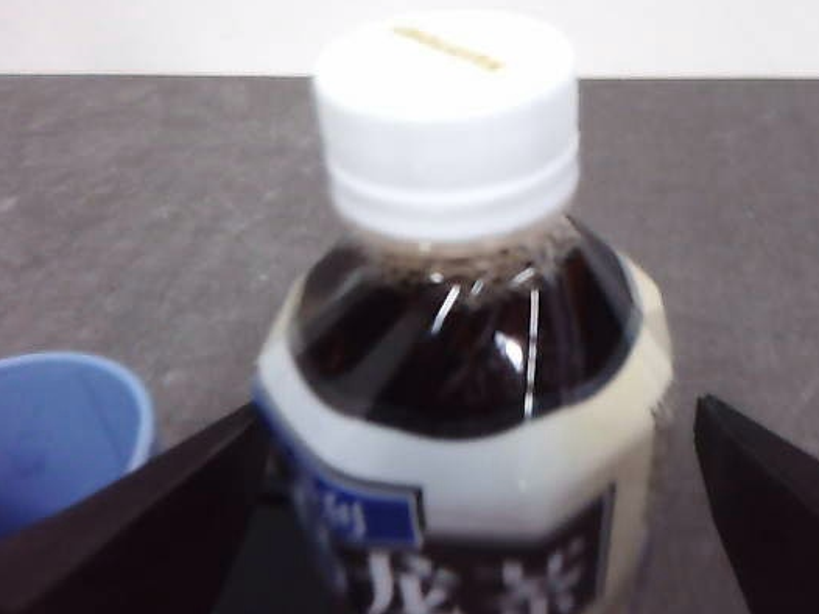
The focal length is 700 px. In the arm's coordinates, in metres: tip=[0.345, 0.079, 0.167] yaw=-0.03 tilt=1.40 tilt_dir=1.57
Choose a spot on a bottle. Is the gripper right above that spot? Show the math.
Bottle: pixel (455, 334)
Spot straight below the gripper: (486, 422)
Offset right in the image: about 0.001 m
Offset up in the image: about -0.023 m (as if seen from straight overhead; perspective puts the point's pixel above the landing spot)
Image right, in the arm's axes = (cos(yaw), sin(yaw)) = (cos(-0.03), sin(-0.03)) = (1.000, -0.030)
Image up, in the arm's axes = (-sin(yaw), cos(yaw)) = (0.030, 1.000)
Move = offset right * image right + offset up * image up = 0.001 * (1.000, -0.030) + (-0.023) * (0.030, 1.000) = (0.000, -0.023) m
New position = tip + move = (0.345, 0.079) + (0.000, -0.023) = (0.345, 0.056) m
Length of the move = sqrt(0.000^2 + (-0.023)^2) = 0.023 m
Lined up (within 0.02 m)? 0.023 >= 0.02, so no
